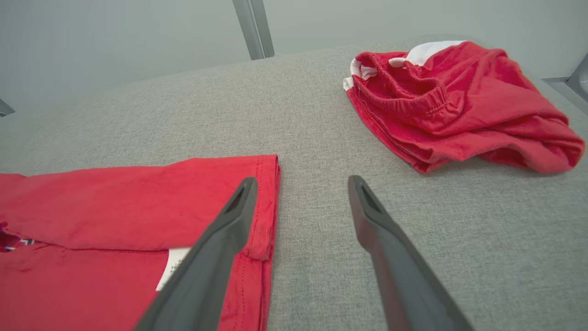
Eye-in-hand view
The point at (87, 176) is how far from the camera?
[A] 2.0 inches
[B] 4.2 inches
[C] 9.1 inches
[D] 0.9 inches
[C]
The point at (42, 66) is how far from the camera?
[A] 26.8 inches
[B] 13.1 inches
[A]
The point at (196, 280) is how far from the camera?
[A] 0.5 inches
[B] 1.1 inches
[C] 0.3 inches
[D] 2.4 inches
[D]
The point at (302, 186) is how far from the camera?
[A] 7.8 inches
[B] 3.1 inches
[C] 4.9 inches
[A]
